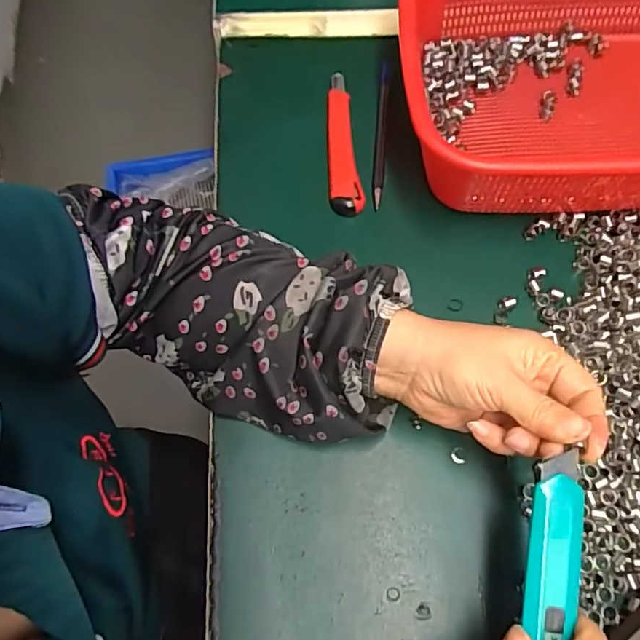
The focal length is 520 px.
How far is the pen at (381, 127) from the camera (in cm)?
40.4
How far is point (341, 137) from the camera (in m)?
0.394
